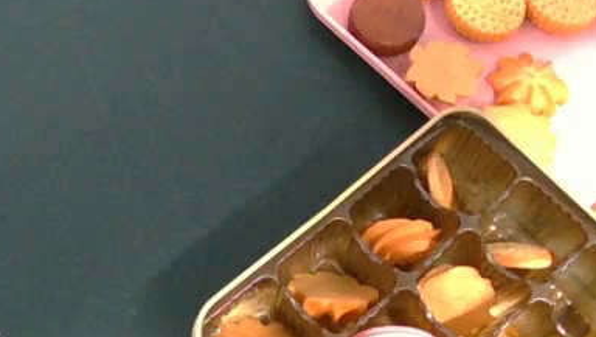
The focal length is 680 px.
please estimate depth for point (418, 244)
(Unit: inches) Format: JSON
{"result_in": 12.6}
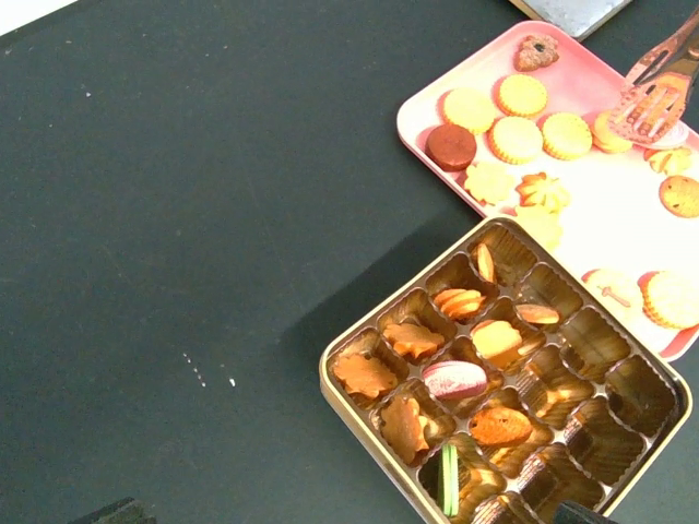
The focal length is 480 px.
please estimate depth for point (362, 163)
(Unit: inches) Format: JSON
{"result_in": 16.5}
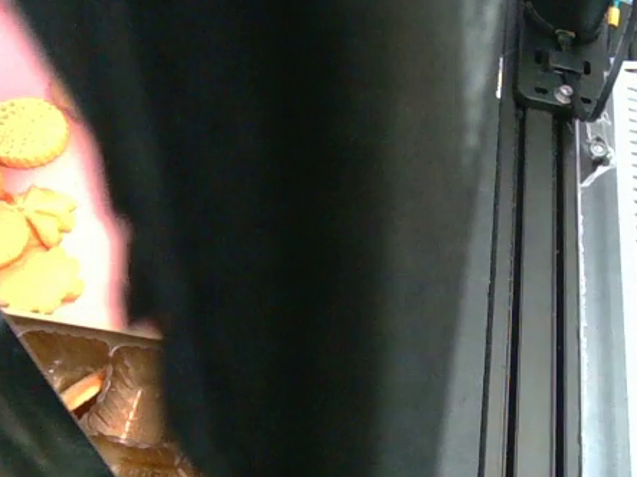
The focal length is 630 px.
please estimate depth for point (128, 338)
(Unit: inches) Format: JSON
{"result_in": 12.0}
